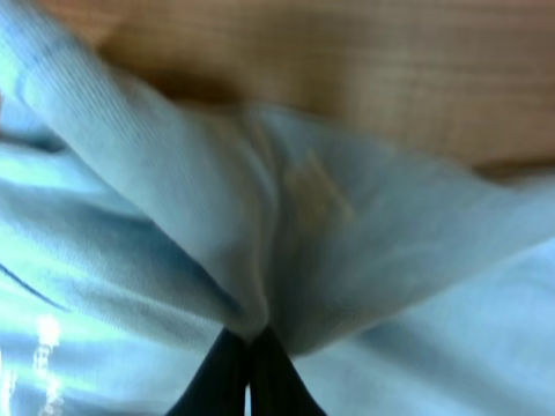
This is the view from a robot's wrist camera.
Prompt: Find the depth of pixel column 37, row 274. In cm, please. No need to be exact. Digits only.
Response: 12

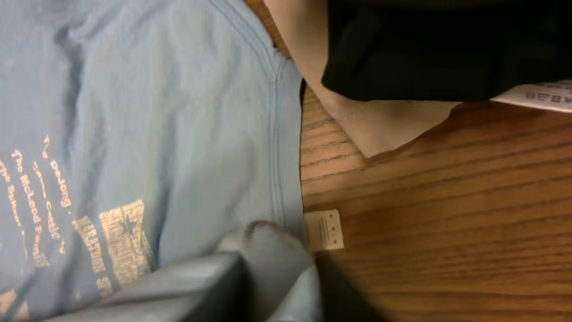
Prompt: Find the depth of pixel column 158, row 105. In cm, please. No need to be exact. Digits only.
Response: 23

